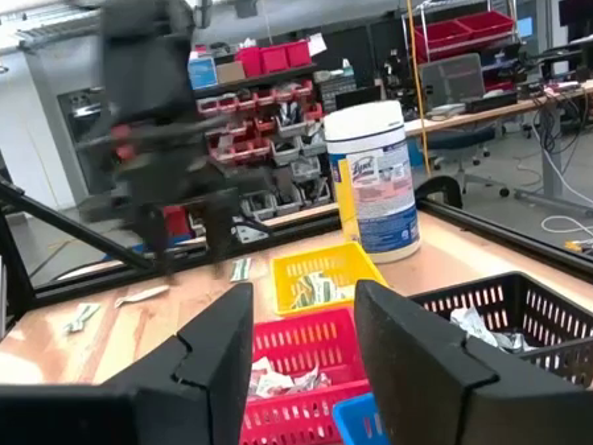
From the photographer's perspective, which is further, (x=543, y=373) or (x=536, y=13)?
(x=536, y=13)

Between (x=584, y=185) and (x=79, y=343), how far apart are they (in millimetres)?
3369

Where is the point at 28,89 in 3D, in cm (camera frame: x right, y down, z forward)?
(-279.0, -139.0, 422.3)

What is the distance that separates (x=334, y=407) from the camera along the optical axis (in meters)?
0.271

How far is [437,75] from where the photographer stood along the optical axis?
348.8 centimetres

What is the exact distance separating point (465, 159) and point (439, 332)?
4119 mm

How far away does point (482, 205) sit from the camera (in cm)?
307.3

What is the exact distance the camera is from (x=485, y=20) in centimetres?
371.9

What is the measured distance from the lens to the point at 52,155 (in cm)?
438.1

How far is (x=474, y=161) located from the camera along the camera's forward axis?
3.901 m

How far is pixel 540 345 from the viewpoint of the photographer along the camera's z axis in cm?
36.5

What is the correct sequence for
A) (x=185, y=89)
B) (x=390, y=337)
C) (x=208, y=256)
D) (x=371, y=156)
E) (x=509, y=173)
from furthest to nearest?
(x=509, y=173), (x=208, y=256), (x=371, y=156), (x=185, y=89), (x=390, y=337)

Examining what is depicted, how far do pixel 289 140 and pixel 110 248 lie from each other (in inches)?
65.65

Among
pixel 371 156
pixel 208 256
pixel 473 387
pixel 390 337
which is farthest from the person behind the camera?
pixel 208 256

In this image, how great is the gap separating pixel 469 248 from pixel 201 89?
1843mm

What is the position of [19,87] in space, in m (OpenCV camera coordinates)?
(-2.876, -1.398, 4.198)

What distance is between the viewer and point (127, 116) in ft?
1.038

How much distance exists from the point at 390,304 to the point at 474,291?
33.8 cm

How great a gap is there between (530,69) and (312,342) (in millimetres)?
3351

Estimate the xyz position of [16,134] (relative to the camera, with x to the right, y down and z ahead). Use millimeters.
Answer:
(-2947, -932, 4260)

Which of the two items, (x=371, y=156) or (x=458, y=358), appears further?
(x=371, y=156)

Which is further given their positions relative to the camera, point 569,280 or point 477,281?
point 569,280

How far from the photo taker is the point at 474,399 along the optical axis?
58 millimetres
